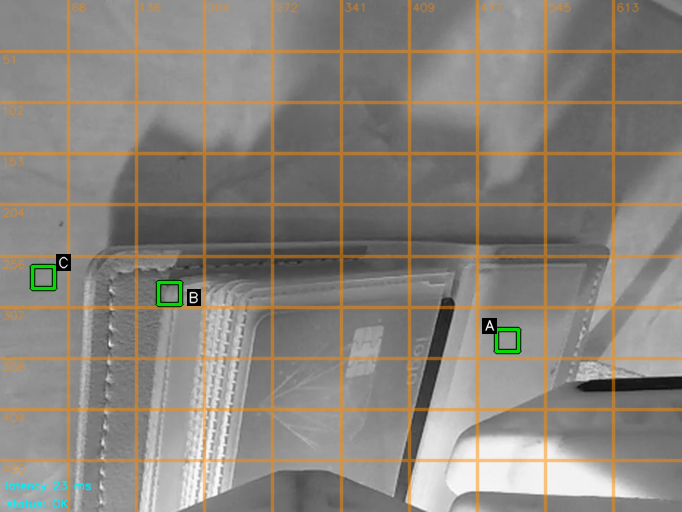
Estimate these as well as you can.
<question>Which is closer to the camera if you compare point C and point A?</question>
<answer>point C</answer>
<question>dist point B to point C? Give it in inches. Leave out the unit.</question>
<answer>0.8</answer>
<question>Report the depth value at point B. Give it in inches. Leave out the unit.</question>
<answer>3.5</answer>
